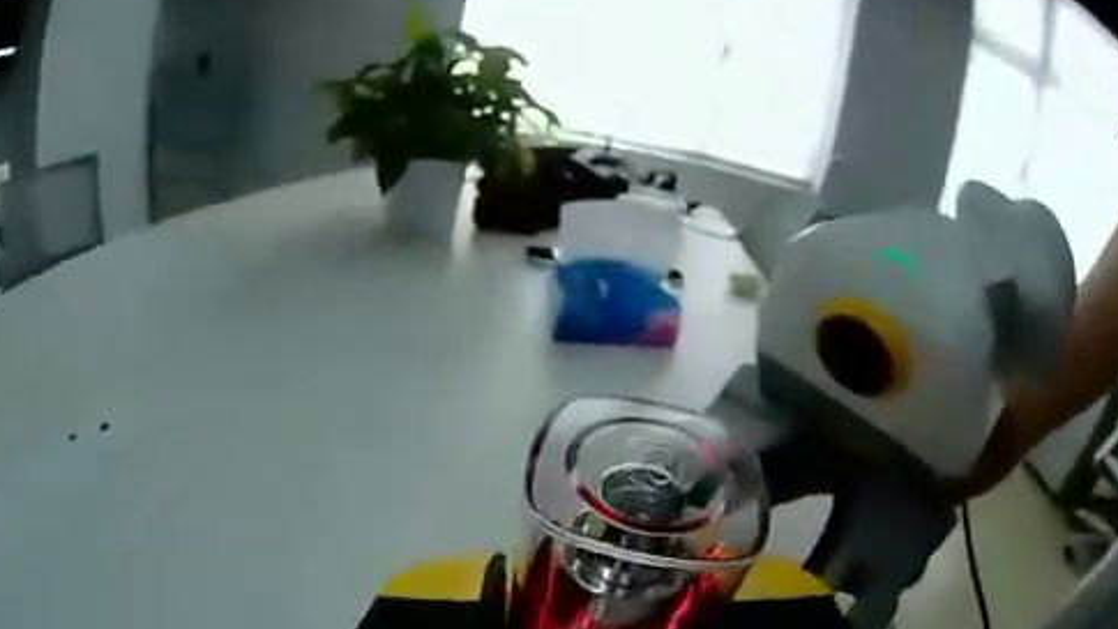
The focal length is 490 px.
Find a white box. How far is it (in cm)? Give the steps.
Location: (623, 229)
Edge pixels: (561, 220), (678, 234)
Size in pixels = sqrt((678 - 561)^2 + (234 - 220)^2) = 118 px
True size ≈ 12.3 cm
Depth = focal length * true size / size in pixels = 490 * 12.3 / 118 = 51.1 cm
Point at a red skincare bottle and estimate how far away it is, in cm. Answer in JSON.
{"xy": [614, 618], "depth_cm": 7.8}
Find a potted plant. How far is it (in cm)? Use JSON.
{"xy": [422, 127], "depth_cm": 63.0}
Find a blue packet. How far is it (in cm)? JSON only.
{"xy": [614, 300], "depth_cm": 48.1}
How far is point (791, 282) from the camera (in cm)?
11.8
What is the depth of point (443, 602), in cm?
8.5
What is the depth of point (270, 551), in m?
0.203
